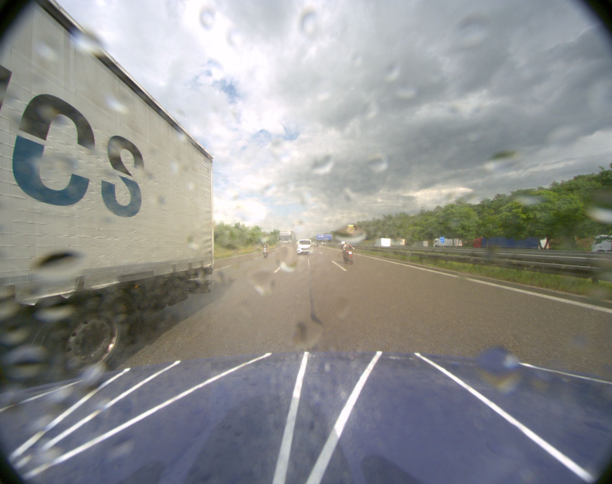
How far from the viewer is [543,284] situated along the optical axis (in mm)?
6447

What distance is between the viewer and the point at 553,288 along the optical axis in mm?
6134

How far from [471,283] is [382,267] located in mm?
5320

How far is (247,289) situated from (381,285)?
492 centimetres

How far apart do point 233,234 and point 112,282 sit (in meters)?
45.6

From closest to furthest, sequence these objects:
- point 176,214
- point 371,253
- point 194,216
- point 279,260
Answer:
point 176,214 < point 194,216 < point 279,260 < point 371,253

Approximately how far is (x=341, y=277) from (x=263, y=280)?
11.5 feet

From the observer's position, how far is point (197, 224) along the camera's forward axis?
15.4 ft

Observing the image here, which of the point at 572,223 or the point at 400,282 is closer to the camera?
the point at 400,282

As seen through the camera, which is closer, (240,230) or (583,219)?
(583,219)

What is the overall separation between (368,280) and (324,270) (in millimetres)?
3897

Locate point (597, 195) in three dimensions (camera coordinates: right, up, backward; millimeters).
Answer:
(36499, 6199, -27015)

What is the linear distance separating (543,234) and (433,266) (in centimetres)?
3756

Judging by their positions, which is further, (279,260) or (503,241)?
(503,241)

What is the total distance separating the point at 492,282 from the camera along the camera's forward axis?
7.85 metres

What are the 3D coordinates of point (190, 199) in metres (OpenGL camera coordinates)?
(-2.44, 0.94, -4.51)

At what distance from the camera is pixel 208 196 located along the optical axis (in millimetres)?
5299

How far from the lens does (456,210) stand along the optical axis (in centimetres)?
4984

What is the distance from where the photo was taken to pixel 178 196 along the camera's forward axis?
13.4ft

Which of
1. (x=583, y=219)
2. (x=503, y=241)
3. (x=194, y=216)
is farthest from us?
(x=503, y=241)

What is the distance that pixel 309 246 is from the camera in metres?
27.7

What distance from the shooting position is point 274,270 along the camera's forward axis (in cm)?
1308

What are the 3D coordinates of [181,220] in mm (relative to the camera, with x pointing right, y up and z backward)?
(-2431, 459, -4168)
